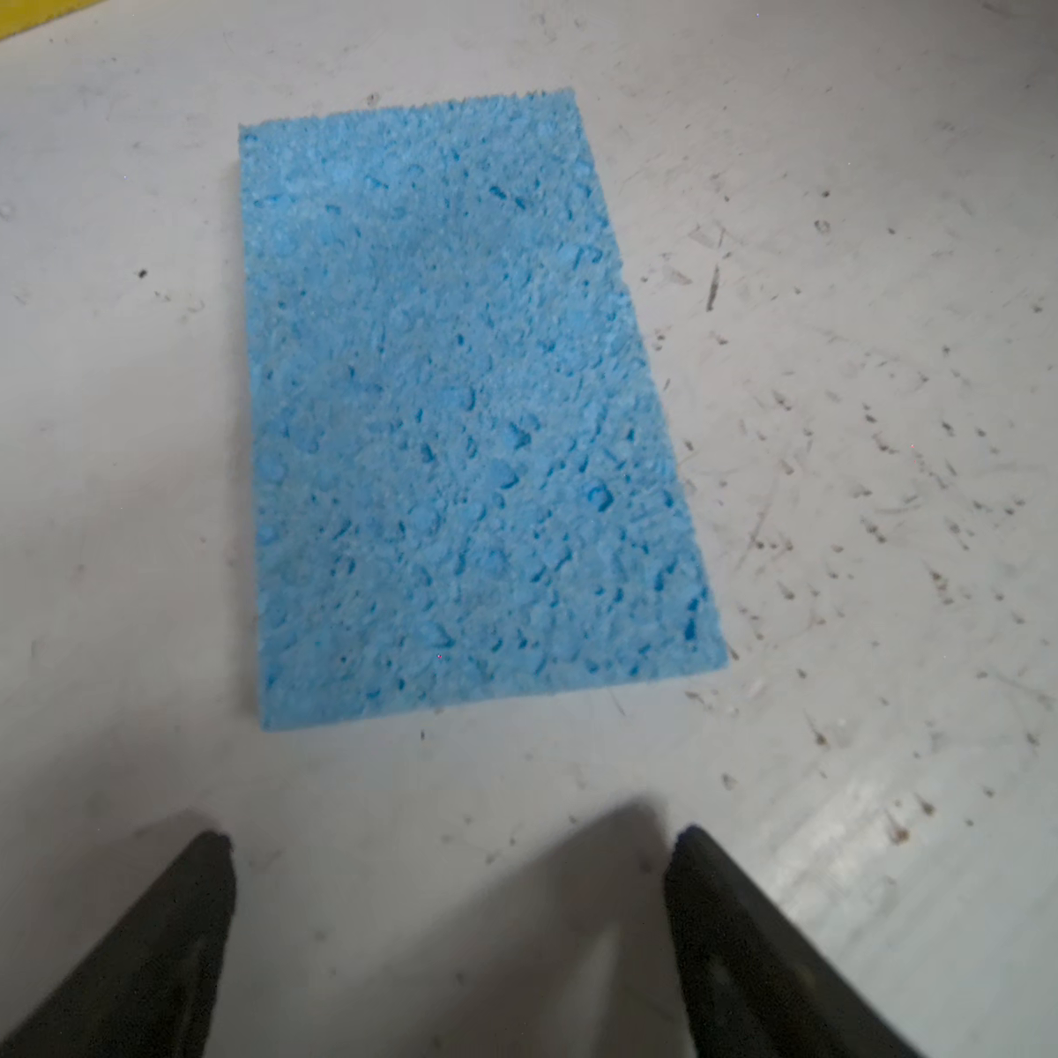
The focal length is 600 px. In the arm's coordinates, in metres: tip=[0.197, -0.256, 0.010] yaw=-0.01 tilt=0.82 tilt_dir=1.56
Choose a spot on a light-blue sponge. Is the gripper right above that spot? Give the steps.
Light-blue sponge: pixel (480, 560)
Where the gripper would land: (445, 848)
Offset right in the picture ≈ 0.006 m
Offset up in the picture ≈ 0.043 m
Picture right, in the arm's axes = (cos(yaw), sin(yaw)) = (cos(-0.01), sin(-0.01)) = (1.000, -0.010)
Picture up, in the arm's axes = (-sin(yaw), cos(yaw)) = (0.010, 1.000)
Move = offset right × picture right + offset up × picture up = 0.006 × (1.000, -0.010) + 0.043 × (0.010, 1.000) = (0.006, 0.043) m
New position = tip + move = (0.197, -0.256) + (0.006, 0.043) = (0.203, -0.213) m
Distance to move = √(0.006² + 0.043²) = 0.043 m
Lined up (within 0.02 m)? 0.043 ≥ 0.02, so no
